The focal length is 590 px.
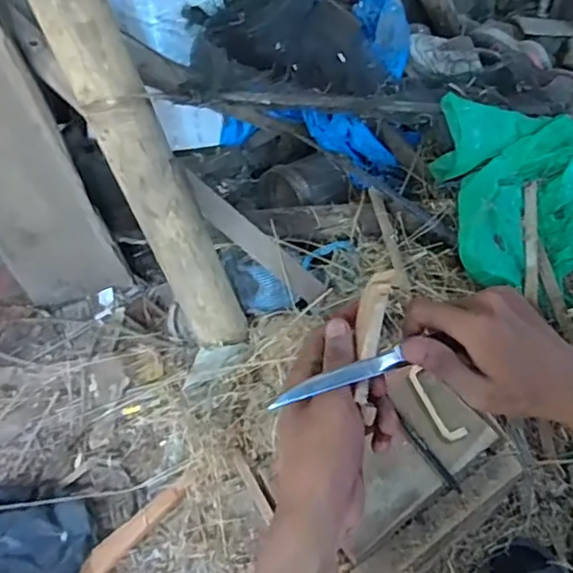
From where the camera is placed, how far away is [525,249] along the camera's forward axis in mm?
905

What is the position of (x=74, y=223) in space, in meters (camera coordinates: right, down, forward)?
(-0.340, -0.109, 1.031)

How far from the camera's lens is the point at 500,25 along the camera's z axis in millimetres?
1440

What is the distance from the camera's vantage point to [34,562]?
0.83m

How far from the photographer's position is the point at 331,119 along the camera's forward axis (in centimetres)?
105.5

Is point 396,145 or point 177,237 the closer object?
point 177,237

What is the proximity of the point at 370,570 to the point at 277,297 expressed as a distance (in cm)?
47.9

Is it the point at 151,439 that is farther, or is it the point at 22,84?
the point at 151,439

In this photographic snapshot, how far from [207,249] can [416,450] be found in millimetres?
432

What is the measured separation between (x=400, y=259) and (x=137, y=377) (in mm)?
468

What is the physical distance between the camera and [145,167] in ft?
2.66

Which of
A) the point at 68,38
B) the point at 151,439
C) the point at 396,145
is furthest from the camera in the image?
the point at 396,145

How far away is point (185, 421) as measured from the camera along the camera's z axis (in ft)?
3.01

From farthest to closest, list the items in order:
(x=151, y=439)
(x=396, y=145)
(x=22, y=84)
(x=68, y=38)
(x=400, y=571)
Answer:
(x=396, y=145) > (x=151, y=439) > (x=22, y=84) > (x=68, y=38) > (x=400, y=571)

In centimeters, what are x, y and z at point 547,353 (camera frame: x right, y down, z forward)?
(16.9, 4.3, 36.1)

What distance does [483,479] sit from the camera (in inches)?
26.60

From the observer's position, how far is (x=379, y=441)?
1.193ft

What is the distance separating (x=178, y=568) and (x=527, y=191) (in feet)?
2.48

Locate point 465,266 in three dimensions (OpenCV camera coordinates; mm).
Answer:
(294, -33, 922)

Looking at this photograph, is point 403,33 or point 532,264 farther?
point 403,33

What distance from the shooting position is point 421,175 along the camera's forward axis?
1026 mm

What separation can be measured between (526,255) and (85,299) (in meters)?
0.78

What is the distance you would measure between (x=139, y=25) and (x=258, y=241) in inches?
18.87
